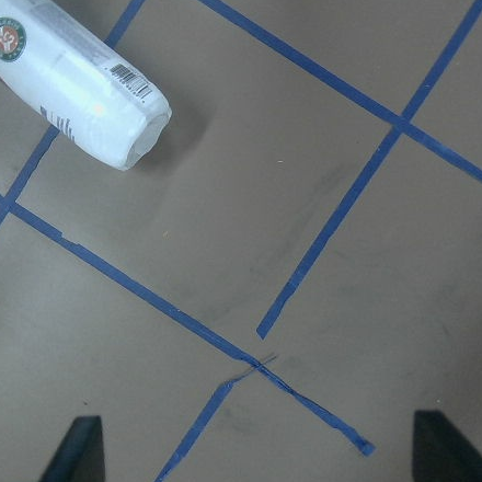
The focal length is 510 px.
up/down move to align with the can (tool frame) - up: 155 millimeters
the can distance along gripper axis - 220 millimeters
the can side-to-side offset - left: 122 millimeters
